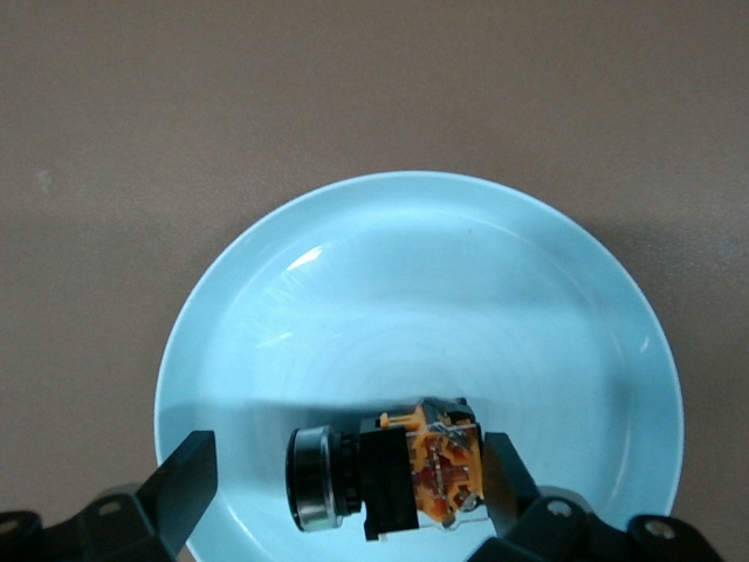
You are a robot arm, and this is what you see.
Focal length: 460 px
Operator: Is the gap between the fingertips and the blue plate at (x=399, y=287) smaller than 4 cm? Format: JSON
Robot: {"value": false}
